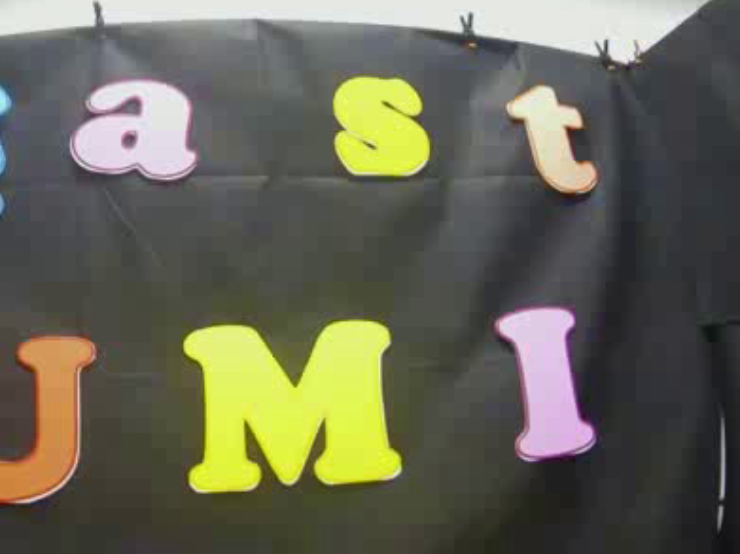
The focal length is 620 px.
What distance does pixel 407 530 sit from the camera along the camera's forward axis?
844 mm

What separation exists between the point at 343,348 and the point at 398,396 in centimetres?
11.9

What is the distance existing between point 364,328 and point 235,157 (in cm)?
37.3

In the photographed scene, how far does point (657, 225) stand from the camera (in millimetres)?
1177

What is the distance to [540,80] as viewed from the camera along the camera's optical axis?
1234 millimetres

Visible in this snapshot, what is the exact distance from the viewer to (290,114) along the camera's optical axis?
1013mm

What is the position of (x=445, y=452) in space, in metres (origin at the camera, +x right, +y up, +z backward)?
(0.128, -0.299, -0.900)

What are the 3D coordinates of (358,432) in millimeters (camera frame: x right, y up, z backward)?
(-11, -259, -878)

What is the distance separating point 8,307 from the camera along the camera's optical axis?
2.546 ft

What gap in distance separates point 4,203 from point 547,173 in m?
0.986

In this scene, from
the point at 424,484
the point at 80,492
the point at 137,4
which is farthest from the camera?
the point at 137,4

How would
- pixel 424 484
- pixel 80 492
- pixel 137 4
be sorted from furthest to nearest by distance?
pixel 137 4 → pixel 424 484 → pixel 80 492

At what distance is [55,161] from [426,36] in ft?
2.553

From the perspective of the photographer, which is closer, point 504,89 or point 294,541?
point 294,541

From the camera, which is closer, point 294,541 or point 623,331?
point 294,541

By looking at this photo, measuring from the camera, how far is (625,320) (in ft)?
3.568

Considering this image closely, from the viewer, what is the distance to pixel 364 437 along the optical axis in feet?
2.880

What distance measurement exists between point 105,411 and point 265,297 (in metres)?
0.310

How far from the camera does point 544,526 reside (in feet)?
2.923

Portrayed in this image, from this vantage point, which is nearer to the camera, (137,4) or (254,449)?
(254,449)

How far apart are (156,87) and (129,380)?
567 millimetres

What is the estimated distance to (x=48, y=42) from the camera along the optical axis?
919 millimetres

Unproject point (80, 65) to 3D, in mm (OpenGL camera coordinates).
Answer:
(-470, 446, -924)
